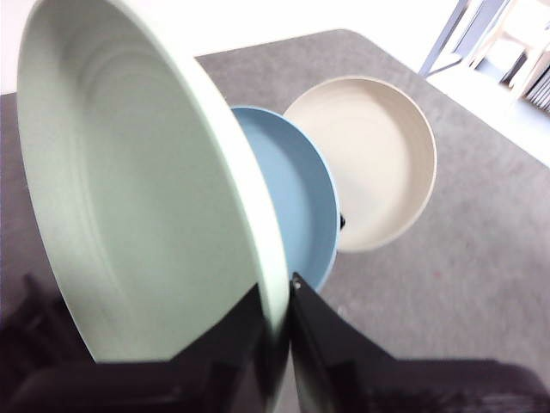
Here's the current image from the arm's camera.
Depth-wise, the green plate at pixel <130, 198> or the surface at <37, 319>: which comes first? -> The green plate at pixel <130, 198>
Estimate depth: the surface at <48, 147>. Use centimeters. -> 20.3 cm
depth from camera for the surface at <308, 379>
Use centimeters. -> 8.7 cm
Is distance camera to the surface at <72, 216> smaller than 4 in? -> No
